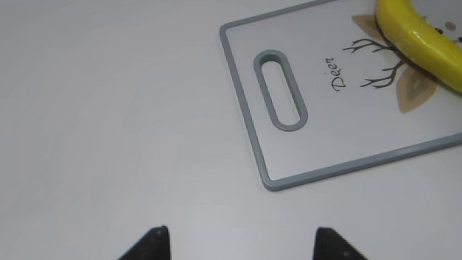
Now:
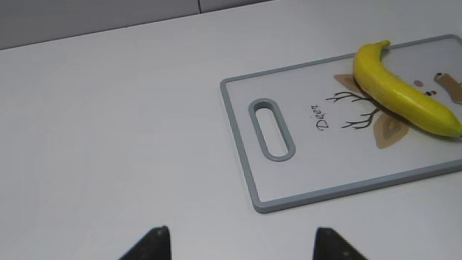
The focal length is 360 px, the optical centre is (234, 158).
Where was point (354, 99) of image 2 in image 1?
[375, 48]
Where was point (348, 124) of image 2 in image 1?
[368, 81]
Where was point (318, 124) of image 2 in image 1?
[334, 83]
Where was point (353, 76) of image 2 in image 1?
[374, 17]
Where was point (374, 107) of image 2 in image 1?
[398, 60]
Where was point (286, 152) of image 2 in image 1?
[297, 120]
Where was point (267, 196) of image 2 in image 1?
[277, 173]
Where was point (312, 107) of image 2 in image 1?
[327, 60]
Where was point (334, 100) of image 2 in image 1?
[353, 50]
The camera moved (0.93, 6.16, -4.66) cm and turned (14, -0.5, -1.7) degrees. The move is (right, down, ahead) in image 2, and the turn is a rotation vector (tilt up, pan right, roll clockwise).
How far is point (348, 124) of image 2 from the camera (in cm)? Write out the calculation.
Same point in image 1: (368, 81)
Lens distortion: small
Without the rotation = (368, 81) rotated by (-14, 0.5, 1.7) degrees = (370, 174)
Parallax in y = 174 - 124 = 50 px
Pixels from centre = 174 - 158 = 16 px
Depth = (focal length * move down - pixels from centre * move ahead) / parallax = (360 * 6.16 - 16 * (-4.66)) / 50 = (2217.6 - (-74.56)) / 50 = 2292.16 / 50 = 45.8 cm
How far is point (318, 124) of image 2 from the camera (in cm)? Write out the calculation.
Same point in image 1: (334, 83)
Lens distortion: small
Without the rotation = (334, 83) rotated by (-14, 0.5, 1.7) degrees = (336, 175)
Parallax in y = 175 - 124 = 51 px
Pixels from centre = 175 - 158 = 17 px
Depth = (focal length * move down - pixels from centre * move ahead) / parallax = (360 * 6.16 - 17 * (-4.66)) / 51 = (2217.6 - (-79.22)) / 51 = 2296.82 / 51 = 45.0 cm
